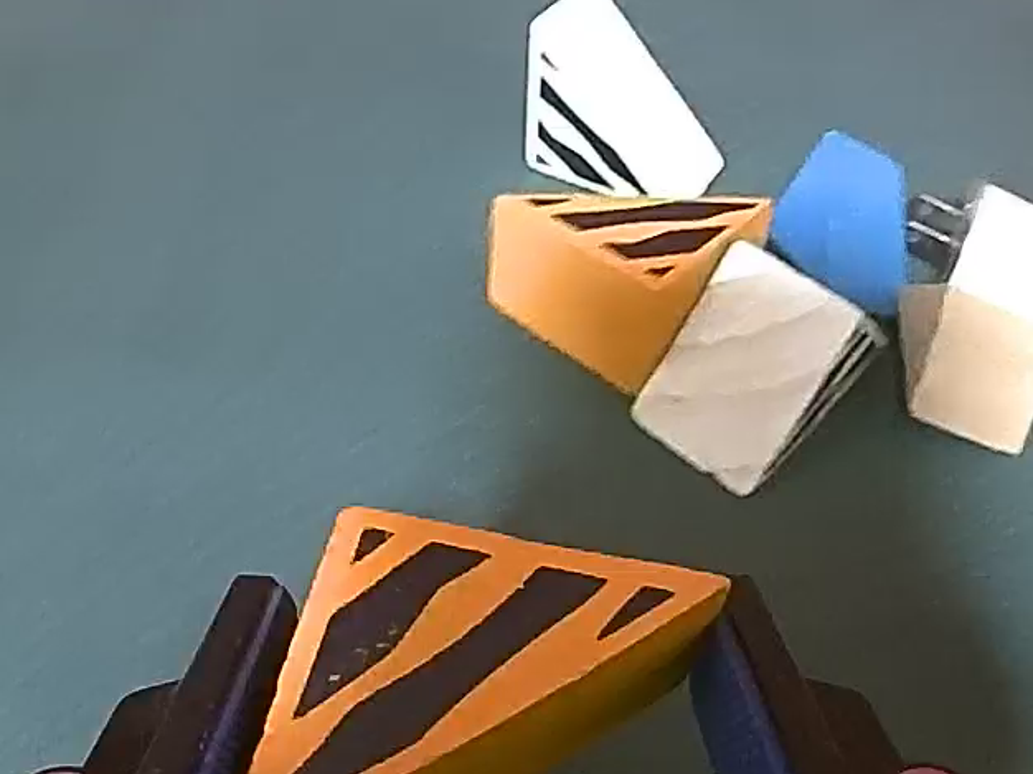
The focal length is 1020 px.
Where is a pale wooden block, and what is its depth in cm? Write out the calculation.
Position in the image: (764, 353)
Edges: (690, 461), (814, 280)
Size in the image = sqrt((814 - 690)^2 + (461 - 280)^2) = 219 px
True size ≈ 4.2 cm
Depth = focal length * true size / size in the image = 1020 * 4.2 / 219 = 19.6 cm
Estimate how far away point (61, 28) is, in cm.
31.1
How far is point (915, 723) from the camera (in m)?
0.15
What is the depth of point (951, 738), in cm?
15.0
